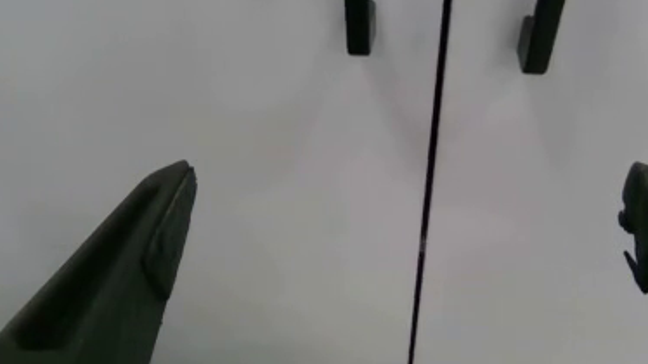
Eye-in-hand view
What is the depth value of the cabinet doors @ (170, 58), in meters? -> 0.314 meters.
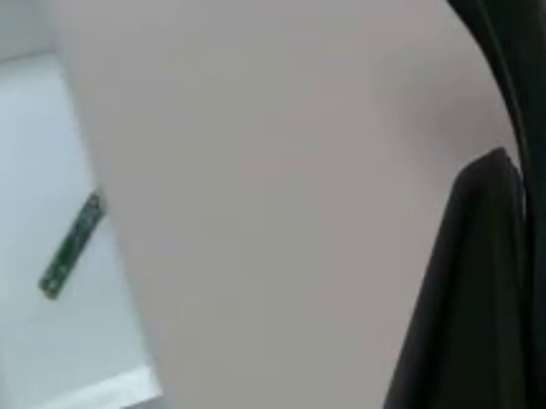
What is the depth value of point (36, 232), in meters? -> 0.638 meters.
